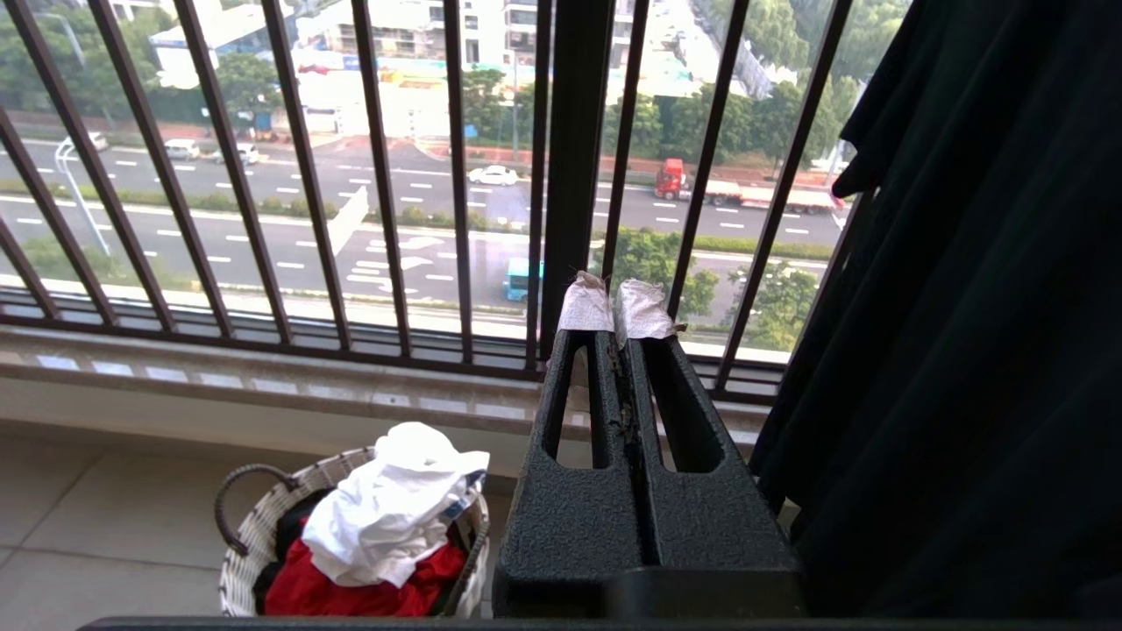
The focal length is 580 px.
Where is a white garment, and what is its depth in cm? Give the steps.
Location: (375, 528)
Opposite edges: (357, 468), (440, 546)
Apparent size = sqrt((440 - 357)^2 + (546 - 468)^2) = 114 px
Physical size: about 16.2 cm
Depth = focal length * physical size / apparent size = 580 * 16.2 / 114 = 82.4 cm
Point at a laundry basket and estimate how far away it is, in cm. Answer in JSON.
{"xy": [251, 544], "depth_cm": 87.4}
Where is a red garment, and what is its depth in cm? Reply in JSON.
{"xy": [305, 594], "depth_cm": 79.8}
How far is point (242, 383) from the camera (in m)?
1.198
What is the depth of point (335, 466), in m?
0.986
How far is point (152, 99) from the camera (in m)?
0.923
